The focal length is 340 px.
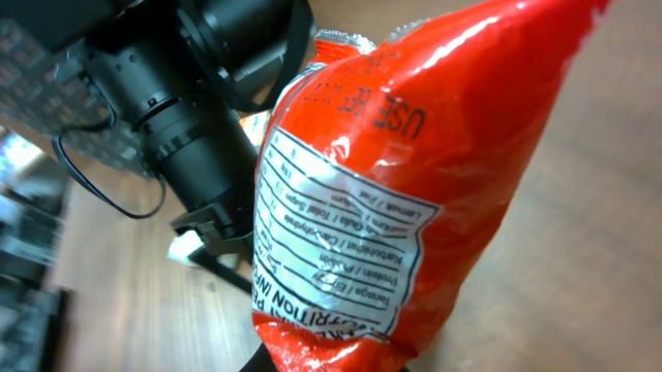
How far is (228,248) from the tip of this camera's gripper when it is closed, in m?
0.082

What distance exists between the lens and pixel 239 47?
181mm

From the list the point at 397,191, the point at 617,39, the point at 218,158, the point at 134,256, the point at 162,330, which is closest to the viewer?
the point at 397,191

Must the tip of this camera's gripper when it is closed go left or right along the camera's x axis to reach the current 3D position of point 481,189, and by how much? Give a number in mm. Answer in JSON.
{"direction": "right", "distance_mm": 30}

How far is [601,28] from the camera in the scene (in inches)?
10.67

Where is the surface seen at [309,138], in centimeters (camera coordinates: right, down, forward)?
(-0.4, -0.9, 6.8)

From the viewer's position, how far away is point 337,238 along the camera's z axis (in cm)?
6.7

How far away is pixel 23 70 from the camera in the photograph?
0.386m

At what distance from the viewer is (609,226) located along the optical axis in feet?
0.625

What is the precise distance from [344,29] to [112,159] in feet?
1.312

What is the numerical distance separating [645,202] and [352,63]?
215 millimetres

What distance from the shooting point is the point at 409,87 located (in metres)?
0.059

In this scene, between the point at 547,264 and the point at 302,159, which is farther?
the point at 547,264

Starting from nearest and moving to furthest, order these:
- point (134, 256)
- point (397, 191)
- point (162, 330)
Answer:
point (397, 191)
point (162, 330)
point (134, 256)

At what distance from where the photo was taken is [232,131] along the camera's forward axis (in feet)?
0.640

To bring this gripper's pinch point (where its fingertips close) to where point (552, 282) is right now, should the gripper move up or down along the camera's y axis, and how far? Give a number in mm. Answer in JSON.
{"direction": "down", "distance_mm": 21}

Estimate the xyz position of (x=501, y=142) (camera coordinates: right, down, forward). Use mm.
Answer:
(31, -8, 60)

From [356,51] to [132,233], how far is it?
18.70 inches

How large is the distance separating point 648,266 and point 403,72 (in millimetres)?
199

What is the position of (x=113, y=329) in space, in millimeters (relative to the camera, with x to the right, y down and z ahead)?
(-234, 158, 363)

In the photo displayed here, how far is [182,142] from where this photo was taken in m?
0.178

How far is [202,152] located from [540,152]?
226 mm

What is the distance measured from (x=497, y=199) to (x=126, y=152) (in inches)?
21.56

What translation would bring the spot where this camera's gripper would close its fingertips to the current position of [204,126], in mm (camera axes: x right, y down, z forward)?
(-67, -67, 88)

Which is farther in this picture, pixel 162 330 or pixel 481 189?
pixel 162 330

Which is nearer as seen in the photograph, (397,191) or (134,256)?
(397,191)

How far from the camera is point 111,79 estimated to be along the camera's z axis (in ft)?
0.565
